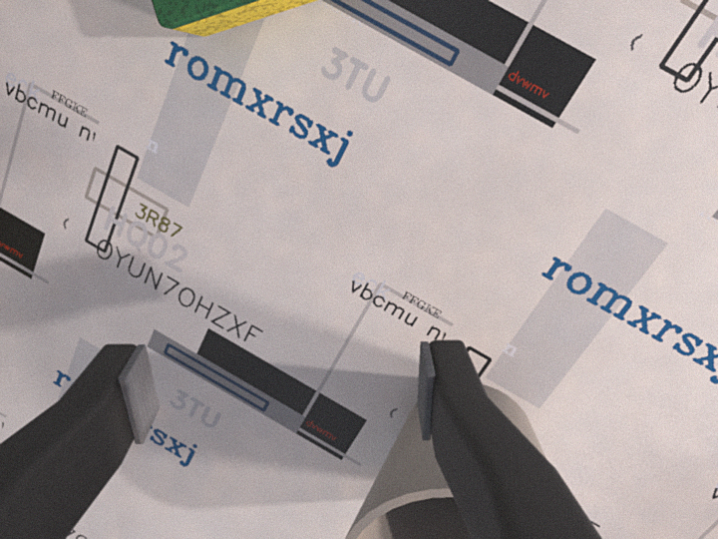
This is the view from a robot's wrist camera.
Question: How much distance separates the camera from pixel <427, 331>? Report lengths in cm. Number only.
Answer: 24.3

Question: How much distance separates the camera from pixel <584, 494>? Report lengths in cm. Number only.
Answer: 25.1

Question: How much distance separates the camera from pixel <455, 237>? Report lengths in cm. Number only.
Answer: 22.8

